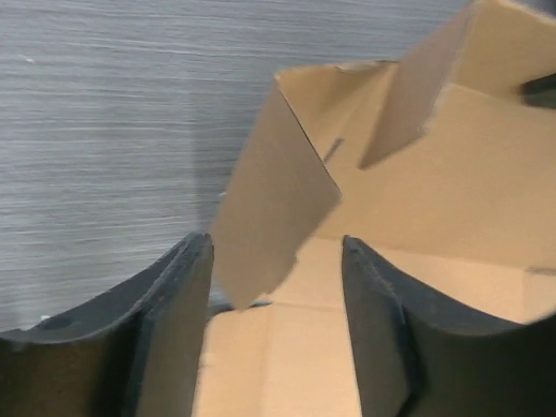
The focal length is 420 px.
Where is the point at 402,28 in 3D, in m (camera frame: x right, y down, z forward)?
(0.125, -0.181, 0.413)

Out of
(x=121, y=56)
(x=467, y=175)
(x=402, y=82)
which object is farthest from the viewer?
(x=121, y=56)

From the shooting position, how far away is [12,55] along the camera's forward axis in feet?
1.00

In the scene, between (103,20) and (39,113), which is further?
(103,20)

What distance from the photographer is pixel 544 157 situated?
0.814 ft

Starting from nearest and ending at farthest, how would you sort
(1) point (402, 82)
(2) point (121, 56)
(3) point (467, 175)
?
(1) point (402, 82) → (3) point (467, 175) → (2) point (121, 56)

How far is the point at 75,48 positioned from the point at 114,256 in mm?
162

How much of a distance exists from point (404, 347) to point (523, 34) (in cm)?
14.4

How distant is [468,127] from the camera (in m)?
0.23

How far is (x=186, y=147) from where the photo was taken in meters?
0.33

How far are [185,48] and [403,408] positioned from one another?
0.33 metres

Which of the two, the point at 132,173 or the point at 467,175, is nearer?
the point at 467,175

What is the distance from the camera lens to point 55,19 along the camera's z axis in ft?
1.04

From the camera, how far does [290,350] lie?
331 millimetres

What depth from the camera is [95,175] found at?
0.31 m

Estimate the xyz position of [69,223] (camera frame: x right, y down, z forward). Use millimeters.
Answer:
(-148, 11, 300)

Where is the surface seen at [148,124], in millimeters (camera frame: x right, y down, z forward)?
(-101, -65, 326)

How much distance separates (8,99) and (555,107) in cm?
34.4

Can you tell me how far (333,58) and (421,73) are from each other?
9.49 inches

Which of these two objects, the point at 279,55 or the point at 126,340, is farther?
the point at 279,55

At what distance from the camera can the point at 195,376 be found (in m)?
0.12

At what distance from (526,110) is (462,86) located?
4.3 centimetres

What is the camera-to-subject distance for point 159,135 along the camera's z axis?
12.90 inches
